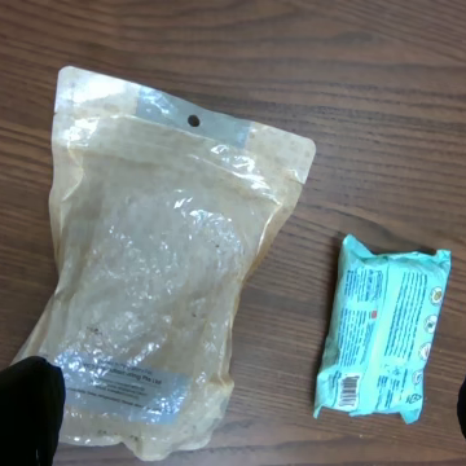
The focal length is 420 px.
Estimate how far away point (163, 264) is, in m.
0.25
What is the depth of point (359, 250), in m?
0.27
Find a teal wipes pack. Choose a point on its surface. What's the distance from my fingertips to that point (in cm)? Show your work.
Where the fingertips would meet: pixel (251, 382), depth ≈ 9.5 cm
Teal wipes pack: pixel (391, 284), depth ≈ 27.5 cm
Ahead = object depth - fingertip depth = 27.5 - 9.5 = 18.0 cm
Right of the fingertips ≈ 9.0 cm
Down from the fingertips ≈ -0.1 cm
Total distance = √(ahead² + right² + down²) = √(18.0² + 9.0² + (-0.1)²) = 20.1 cm
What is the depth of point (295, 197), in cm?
26.8
